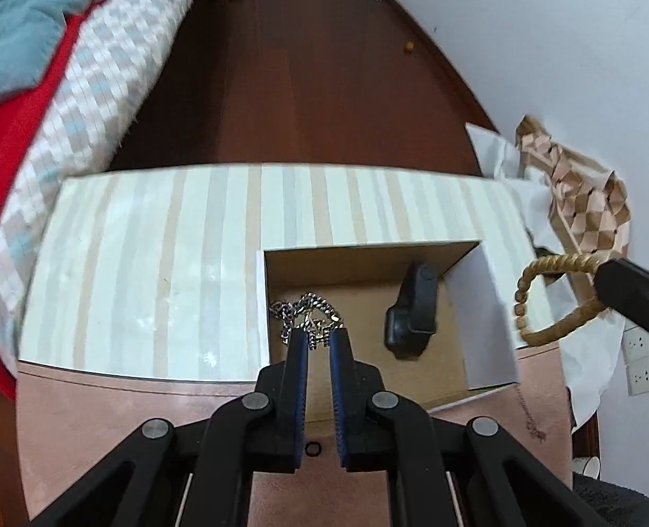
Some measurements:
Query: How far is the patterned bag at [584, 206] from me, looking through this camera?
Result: From where the picture was taken, the patterned bag at [584, 206] is about 60.9 centimeters away.
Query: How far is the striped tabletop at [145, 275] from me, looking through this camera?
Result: From where the picture was taken, the striped tabletop at [145, 275] is about 26.0 centimeters away.
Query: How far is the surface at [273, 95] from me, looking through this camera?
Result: From where the picture was taken, the surface at [273, 95] is about 102.8 centimeters away.
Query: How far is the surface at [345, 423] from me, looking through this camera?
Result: From where the picture was taken, the surface at [345, 423] is about 7.6 centimeters away.
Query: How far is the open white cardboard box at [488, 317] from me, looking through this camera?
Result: From where the picture was taken, the open white cardboard box at [488, 317] is about 23.6 centimeters away.
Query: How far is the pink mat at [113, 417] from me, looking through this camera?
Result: From where the picture was taken, the pink mat at [113, 417] is about 20.4 centimeters away.
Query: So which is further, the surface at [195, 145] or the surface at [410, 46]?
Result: Ranking the surface at [195, 145] and the surface at [410, 46] by depth, the farther comes out as the surface at [410, 46].
